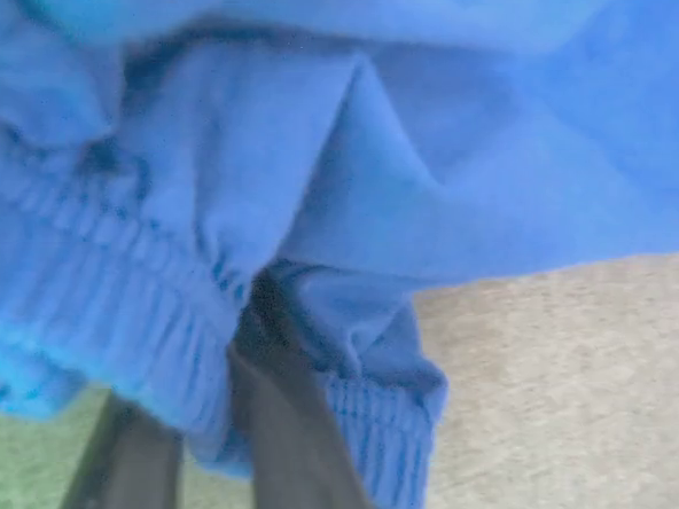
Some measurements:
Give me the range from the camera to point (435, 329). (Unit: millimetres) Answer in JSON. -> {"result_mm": 120}
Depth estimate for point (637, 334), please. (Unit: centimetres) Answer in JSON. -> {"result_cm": 14.9}
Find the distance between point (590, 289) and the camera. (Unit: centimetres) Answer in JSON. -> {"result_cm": 14.0}
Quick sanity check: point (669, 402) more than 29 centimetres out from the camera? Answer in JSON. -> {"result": false}
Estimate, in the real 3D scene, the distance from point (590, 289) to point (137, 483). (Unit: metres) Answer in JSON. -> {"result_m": 0.113}
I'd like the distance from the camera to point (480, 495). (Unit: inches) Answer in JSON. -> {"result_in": 5.1}
